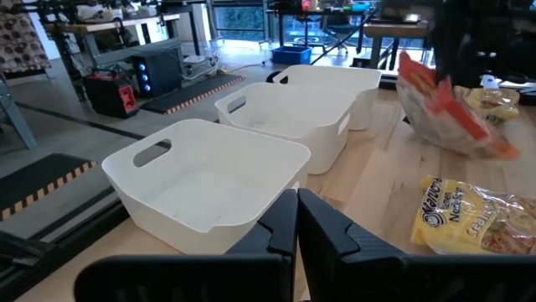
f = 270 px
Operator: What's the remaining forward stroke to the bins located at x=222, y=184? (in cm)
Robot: Around 23.1 cm to go.
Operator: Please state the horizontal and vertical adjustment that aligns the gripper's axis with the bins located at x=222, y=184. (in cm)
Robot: The sideways and vertical offset from the gripper's axis to the bins located at x=222, y=184 is 7.5 cm left and 10.8 cm down.
